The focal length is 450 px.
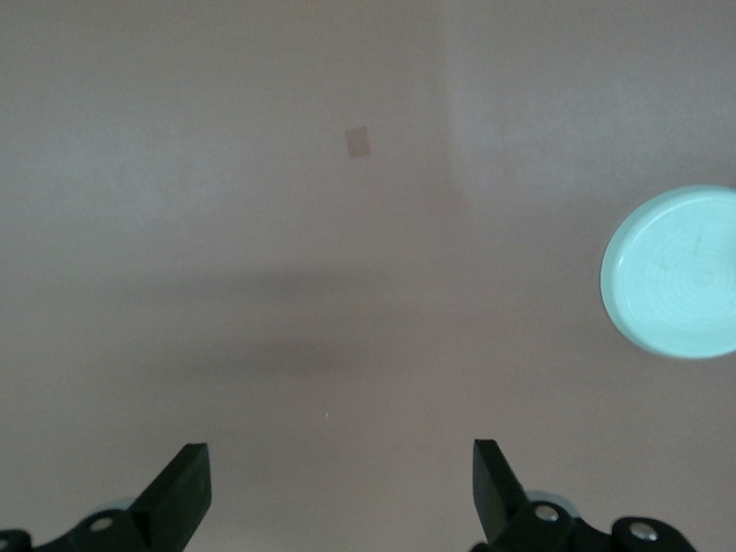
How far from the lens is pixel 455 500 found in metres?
0.53

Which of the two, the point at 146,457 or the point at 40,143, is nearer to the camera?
the point at 40,143

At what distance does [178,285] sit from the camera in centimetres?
53.0

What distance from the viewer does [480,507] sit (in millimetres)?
139

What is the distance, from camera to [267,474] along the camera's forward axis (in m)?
0.56

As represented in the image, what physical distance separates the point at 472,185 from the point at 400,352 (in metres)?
0.20

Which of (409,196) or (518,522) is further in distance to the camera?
(409,196)

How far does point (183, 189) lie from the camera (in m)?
0.51

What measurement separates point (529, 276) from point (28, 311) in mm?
615

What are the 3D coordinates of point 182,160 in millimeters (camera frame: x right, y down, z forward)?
(-215, -137, 503)

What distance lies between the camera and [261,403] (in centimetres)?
54.3

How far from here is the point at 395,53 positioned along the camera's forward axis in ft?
1.49

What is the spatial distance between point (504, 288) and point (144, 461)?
50.8cm

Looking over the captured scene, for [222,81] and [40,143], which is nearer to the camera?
[222,81]

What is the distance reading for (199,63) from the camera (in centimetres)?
48.1

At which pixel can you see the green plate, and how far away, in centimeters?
(677, 273), 43.8 centimeters

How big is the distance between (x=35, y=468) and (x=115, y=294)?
0.29 m

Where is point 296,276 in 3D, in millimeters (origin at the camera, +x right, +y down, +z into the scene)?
(-86, -5, 508)
